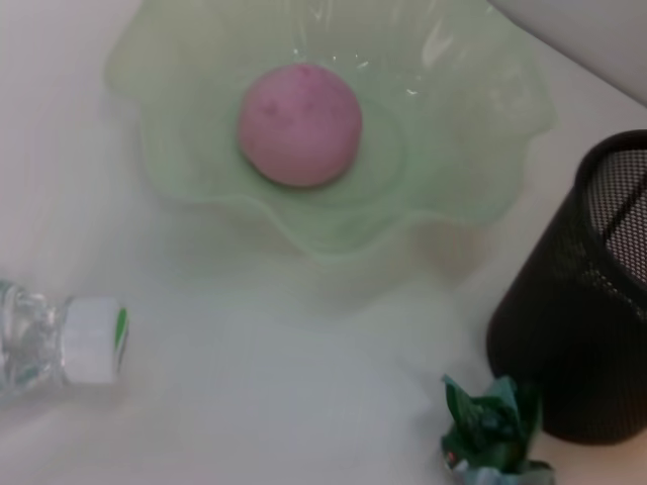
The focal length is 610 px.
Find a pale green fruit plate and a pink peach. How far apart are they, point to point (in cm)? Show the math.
Pale green fruit plate: at (455, 153), depth: about 34.4 cm
Pink peach: at (300, 123), depth: about 30.4 cm
Difference in the image plane: about 8.5 cm
Depth difference = 34.4 - 30.4 = 4.0 cm
Distance = sqrt(difference in the image plane^2 + depth difference^2) = sqrt(8.5^2 + 4.0^2) = 9.4 cm
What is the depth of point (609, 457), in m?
0.260
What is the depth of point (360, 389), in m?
0.268
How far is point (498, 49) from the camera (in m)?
0.339
